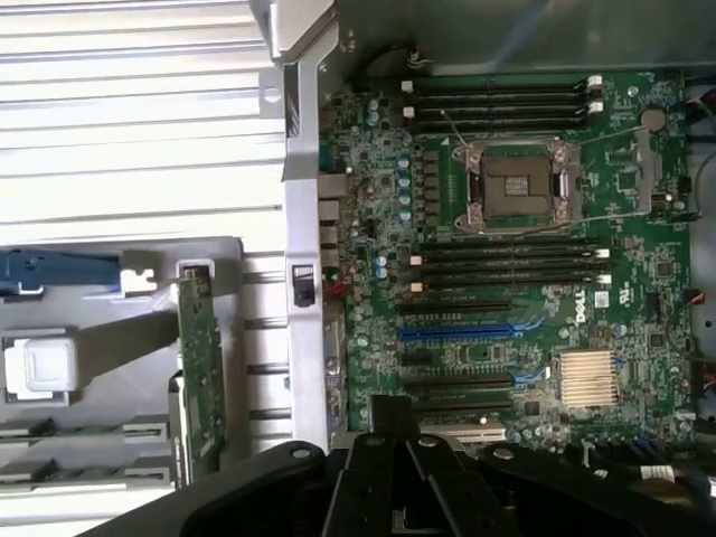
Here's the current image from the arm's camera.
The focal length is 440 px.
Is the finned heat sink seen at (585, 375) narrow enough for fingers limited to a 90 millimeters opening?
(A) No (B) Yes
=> B
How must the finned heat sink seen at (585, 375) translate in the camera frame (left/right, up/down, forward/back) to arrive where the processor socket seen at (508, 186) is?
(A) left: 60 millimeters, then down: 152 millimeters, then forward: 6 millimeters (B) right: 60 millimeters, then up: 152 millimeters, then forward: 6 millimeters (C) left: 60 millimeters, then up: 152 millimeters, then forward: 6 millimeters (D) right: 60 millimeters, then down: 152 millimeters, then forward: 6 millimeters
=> C
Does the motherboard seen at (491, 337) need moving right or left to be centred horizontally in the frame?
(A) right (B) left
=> B
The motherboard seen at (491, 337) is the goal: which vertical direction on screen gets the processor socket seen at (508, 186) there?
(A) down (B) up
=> A
